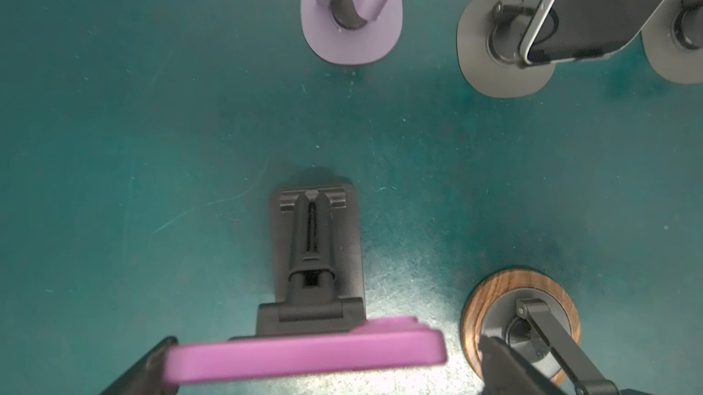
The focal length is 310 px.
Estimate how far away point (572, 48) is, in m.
0.189
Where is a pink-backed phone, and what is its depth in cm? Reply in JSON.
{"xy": [393, 343], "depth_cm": 7.3}
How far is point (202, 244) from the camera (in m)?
0.247
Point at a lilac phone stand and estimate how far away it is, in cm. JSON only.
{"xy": [339, 18], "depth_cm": 24.2}
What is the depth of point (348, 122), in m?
0.249
